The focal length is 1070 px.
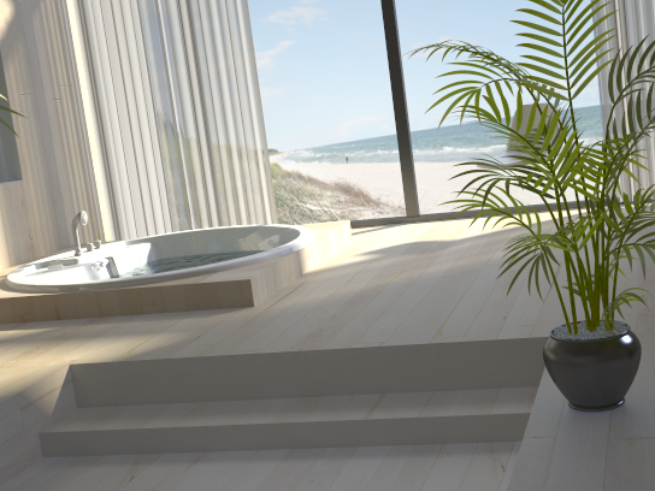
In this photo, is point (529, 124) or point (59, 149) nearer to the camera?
point (529, 124)

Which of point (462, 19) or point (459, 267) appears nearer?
point (459, 267)

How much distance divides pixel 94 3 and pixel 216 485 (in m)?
4.40

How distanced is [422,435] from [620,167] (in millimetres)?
1208

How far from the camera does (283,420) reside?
11.9 feet

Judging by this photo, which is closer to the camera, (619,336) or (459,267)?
(619,336)

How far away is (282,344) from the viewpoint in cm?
397

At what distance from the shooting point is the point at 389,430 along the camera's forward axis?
350 centimetres

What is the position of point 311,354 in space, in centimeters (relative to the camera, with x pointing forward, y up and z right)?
(382, -39, -6)

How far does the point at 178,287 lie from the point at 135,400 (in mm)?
867

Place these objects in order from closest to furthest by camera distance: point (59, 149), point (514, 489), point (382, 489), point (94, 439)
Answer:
point (514, 489) < point (382, 489) < point (94, 439) < point (59, 149)

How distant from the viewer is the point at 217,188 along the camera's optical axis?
6.94 m

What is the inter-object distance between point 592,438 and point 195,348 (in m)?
1.91

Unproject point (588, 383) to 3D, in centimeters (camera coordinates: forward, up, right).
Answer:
(270, -35, 67)

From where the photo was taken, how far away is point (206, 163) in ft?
22.8

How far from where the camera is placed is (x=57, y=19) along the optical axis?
685 cm

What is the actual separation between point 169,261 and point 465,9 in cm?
1120

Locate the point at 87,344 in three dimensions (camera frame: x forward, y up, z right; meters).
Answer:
(4.43, -0.41, -0.98)

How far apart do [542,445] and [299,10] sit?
14446mm

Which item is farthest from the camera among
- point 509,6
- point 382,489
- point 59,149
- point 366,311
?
point 509,6

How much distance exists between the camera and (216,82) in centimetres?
684

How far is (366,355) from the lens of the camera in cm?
376

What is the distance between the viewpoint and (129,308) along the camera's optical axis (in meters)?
4.92
